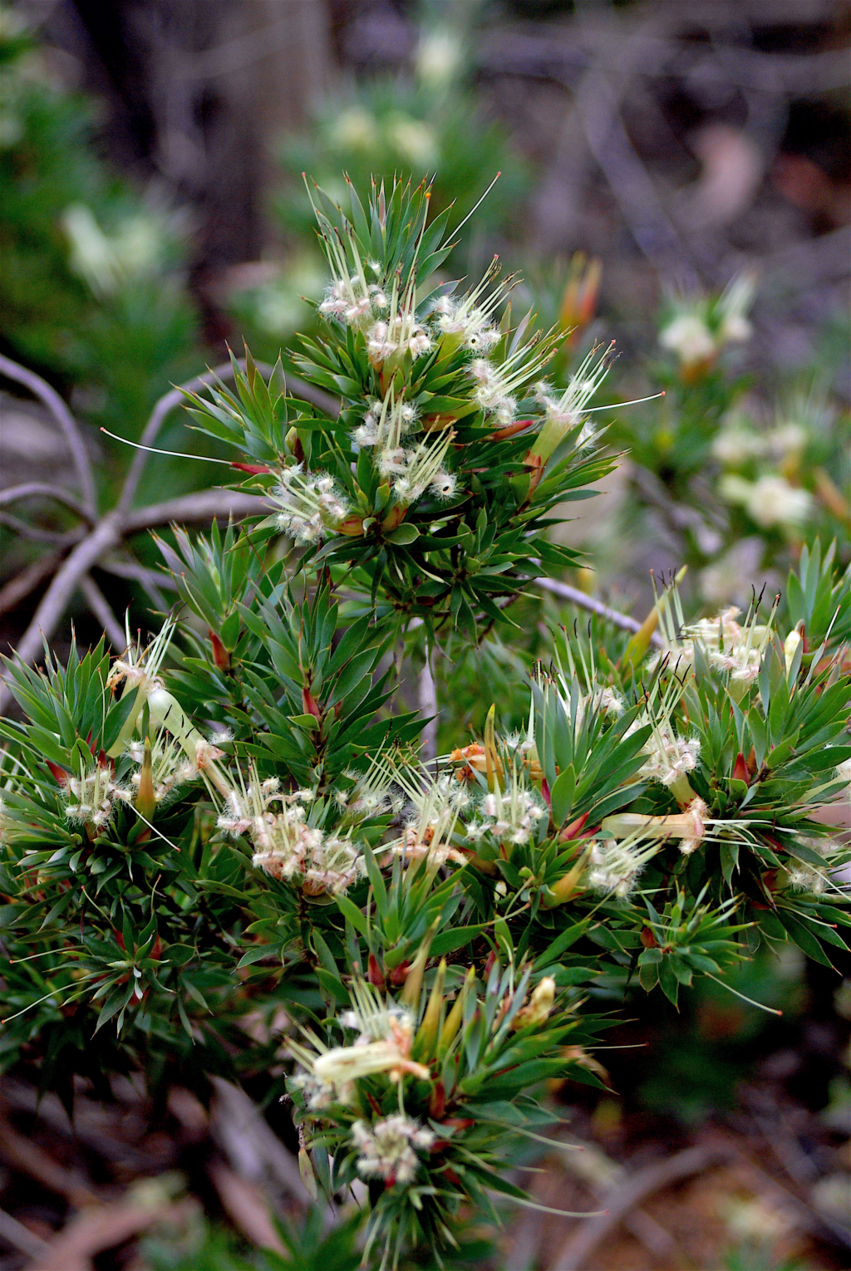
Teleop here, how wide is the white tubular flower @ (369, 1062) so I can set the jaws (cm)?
approximately 1.1cm

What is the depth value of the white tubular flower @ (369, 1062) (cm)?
approximately 36.4cm

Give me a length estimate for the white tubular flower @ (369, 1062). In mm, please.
approximately 32mm

